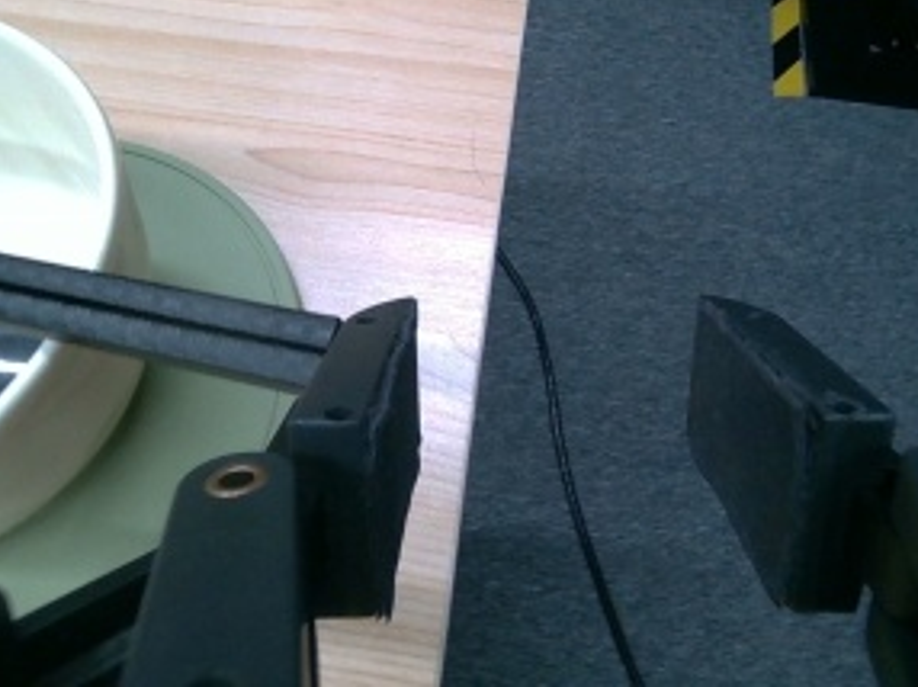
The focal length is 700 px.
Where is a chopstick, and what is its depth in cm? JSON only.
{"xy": [258, 341], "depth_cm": 9.3}
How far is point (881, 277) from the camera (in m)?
0.990
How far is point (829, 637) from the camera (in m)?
0.779
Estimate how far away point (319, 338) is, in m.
0.094
